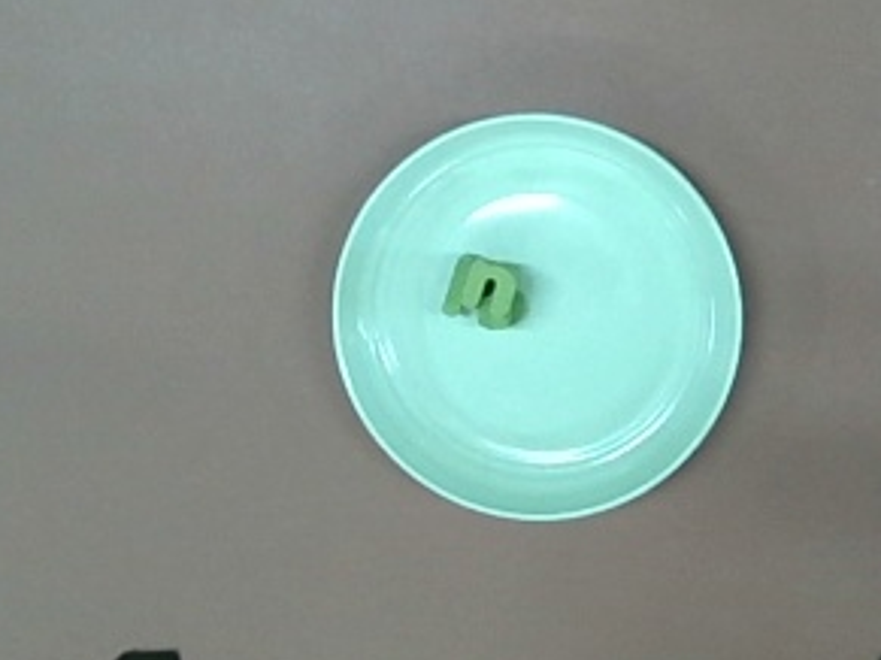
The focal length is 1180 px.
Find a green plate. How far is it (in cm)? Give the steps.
Position in the image: (555, 416)
Edges: (334, 317), (740, 317)
Size in pixels = 740 - 334 = 406 px
Real size ~ 19.9 cm
Depth = focal length * real size / size in pixels = 1180 * 19.9 / 406 = 57.8 cm
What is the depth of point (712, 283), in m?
0.572
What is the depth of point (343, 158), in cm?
59.1
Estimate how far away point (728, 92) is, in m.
0.578
